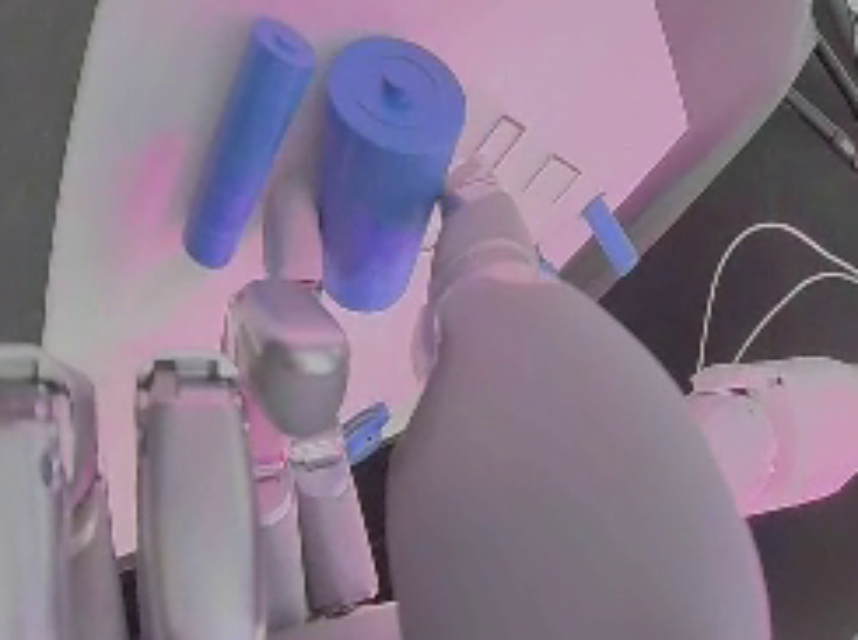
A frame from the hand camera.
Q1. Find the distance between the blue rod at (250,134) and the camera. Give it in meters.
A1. 0.094m.

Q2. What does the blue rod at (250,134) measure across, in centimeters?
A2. 1.4cm.

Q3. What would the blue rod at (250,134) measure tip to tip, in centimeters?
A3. 5.0cm.

